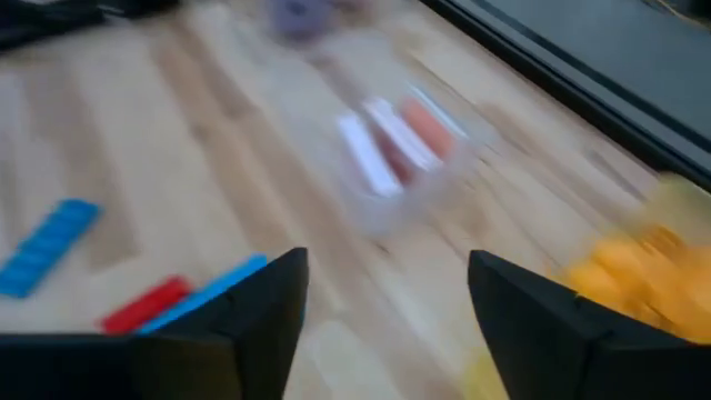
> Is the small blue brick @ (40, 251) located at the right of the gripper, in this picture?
no
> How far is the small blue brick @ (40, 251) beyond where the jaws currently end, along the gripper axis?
18.9 cm
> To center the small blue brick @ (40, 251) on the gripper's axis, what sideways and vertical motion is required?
left by 29.3 cm, down by 9.8 cm
